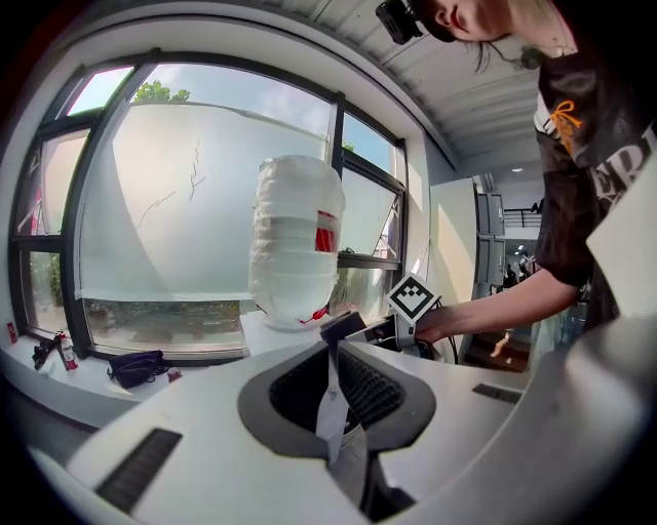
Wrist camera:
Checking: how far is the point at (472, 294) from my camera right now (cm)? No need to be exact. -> 99cm.
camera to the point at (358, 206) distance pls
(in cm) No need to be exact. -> Depth: 126cm.
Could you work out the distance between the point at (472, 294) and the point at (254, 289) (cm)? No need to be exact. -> That's roughly 149cm.
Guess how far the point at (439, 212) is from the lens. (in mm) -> Around 1231mm.
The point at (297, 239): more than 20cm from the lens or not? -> yes
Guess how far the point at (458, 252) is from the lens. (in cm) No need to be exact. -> 109cm or so.
